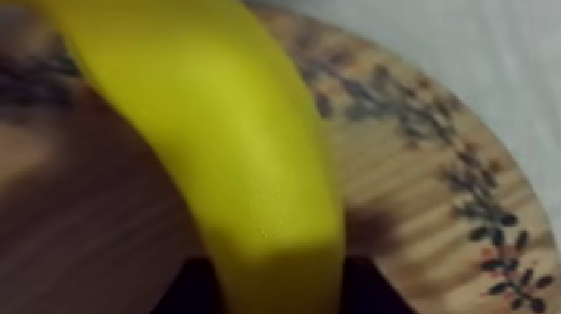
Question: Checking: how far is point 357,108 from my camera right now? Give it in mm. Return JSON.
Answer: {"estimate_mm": 174}

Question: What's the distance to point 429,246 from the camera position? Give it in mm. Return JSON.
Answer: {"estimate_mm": 193}

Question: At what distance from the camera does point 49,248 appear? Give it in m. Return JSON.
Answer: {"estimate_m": 0.167}

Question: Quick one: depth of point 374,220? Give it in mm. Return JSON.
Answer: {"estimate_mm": 186}

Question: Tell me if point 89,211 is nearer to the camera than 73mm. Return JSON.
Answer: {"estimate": false}

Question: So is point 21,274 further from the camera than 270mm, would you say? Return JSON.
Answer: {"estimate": false}

